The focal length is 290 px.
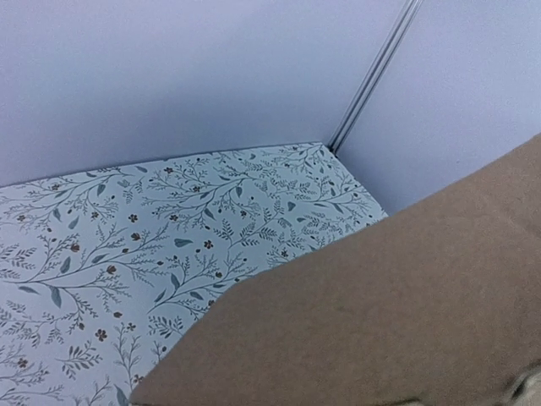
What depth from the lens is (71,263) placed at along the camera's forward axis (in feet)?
1.210

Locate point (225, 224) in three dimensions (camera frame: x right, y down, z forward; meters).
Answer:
(-0.079, 0.048, 0.532)

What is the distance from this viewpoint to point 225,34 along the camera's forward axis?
45.4 cm

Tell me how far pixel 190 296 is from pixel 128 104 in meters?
0.348

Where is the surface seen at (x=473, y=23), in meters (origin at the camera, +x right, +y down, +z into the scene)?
(0.504, -0.429, 0.490)

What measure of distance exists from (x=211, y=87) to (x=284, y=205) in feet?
0.955

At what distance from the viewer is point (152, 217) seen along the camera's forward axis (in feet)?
1.590

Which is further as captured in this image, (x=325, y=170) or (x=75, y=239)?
(x=325, y=170)

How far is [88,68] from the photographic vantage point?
365 mm

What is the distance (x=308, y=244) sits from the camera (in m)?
0.568

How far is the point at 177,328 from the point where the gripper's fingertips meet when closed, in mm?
335

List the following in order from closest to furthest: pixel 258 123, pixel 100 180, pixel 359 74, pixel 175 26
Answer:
pixel 175 26
pixel 100 180
pixel 258 123
pixel 359 74

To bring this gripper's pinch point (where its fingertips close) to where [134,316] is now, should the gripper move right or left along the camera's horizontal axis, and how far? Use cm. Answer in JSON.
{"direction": "left", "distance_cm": 19.0}

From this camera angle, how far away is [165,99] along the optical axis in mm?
493

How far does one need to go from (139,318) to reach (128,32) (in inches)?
16.88

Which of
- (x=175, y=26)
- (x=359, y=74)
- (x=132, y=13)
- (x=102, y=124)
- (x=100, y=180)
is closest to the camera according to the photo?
(x=132, y=13)

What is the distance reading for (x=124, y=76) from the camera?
16.27 inches

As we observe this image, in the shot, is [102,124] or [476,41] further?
[476,41]

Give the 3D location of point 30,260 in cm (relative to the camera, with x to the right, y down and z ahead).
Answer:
(-37.2, 9.6, 33.9)

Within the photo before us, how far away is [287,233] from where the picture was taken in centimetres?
57.1

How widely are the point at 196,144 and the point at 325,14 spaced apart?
40.4 cm

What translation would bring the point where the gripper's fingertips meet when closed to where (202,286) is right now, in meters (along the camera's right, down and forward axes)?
(-0.103, 0.085, 0.339)

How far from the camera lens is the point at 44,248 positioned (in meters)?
0.362

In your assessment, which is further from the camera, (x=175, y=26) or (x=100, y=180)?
(x=100, y=180)

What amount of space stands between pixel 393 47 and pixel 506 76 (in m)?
0.322

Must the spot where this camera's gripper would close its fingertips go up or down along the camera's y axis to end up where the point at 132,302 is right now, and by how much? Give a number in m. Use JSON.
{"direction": "down", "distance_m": 0.098}

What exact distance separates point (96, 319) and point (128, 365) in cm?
8.0
